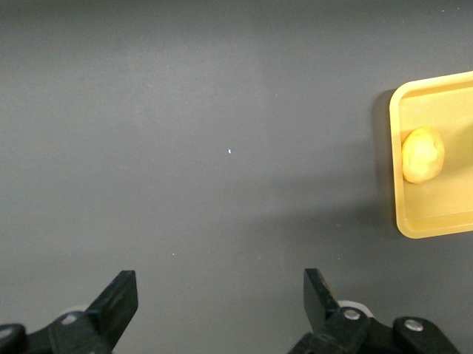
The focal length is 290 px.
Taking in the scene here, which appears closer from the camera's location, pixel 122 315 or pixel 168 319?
pixel 122 315

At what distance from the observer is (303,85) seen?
47.6cm

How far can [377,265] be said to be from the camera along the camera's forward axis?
0.530 m

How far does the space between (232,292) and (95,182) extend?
1.071ft

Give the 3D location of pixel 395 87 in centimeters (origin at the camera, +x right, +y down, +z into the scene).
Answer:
(26.3, -14.9, 47.2)

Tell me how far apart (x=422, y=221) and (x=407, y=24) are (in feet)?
1.092

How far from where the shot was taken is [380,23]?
0.456m

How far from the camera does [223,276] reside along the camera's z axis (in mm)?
541

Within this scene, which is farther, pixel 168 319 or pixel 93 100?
pixel 168 319

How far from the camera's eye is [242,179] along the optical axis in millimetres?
507

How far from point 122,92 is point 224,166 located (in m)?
0.212

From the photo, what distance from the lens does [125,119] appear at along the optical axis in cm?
49.3

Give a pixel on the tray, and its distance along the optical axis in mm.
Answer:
(437, 221), 502 mm

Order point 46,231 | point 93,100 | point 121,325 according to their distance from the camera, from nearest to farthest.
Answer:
point 121,325, point 93,100, point 46,231

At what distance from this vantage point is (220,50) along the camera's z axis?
46.9 centimetres

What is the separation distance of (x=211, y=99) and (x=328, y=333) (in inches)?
17.19

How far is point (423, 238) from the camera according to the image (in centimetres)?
51.8

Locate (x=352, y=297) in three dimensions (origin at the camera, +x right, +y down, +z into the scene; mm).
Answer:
(222, 232, 543)
